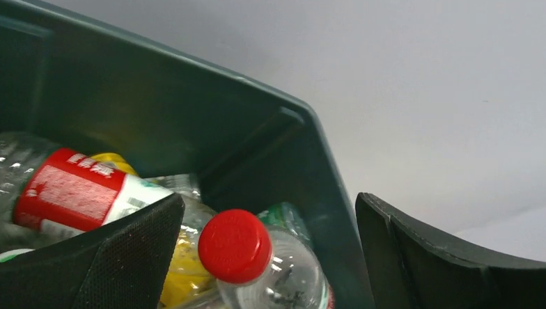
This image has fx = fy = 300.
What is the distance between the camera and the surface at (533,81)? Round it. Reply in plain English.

The surface at (533,81) has a depth from the camera of 45 cm.

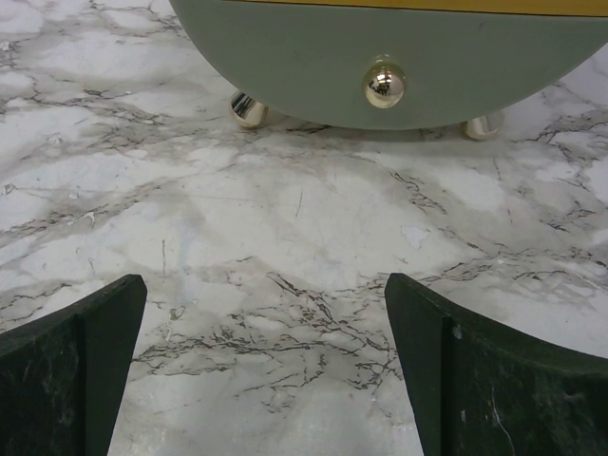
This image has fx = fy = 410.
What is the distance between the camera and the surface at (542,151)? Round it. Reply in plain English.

The surface at (542,151) has a depth from the camera of 28 cm.

